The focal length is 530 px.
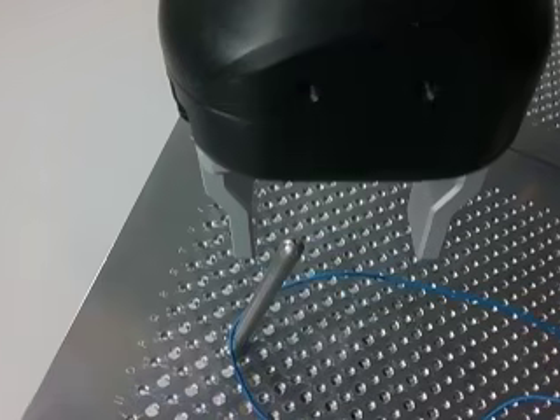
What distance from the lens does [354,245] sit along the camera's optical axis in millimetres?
467

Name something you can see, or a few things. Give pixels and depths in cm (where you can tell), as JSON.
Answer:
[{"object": "cable", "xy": [443, 293]}, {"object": "plain upright post", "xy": [263, 296], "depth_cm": 30.6}]

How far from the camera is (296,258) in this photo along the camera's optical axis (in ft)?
0.876

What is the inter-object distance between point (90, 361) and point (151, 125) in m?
0.230

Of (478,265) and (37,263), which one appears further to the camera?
(478,265)

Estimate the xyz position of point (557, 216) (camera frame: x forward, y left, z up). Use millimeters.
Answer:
(555, -293, -6)

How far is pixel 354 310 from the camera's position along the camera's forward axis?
434 millimetres

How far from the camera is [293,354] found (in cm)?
39.9

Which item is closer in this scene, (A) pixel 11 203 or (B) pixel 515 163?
(A) pixel 11 203

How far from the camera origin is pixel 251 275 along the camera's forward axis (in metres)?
0.426

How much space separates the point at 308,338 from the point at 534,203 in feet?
1.001

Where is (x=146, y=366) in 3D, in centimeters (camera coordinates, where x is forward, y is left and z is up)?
(36.8, 9.2, -10.8)

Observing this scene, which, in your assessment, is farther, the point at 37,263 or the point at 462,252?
the point at 462,252

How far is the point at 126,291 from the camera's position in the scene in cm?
39.3

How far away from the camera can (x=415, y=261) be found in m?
0.479

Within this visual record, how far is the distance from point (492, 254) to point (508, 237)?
0.032 metres

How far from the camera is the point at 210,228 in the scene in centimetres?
44.0

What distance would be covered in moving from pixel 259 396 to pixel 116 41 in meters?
0.383
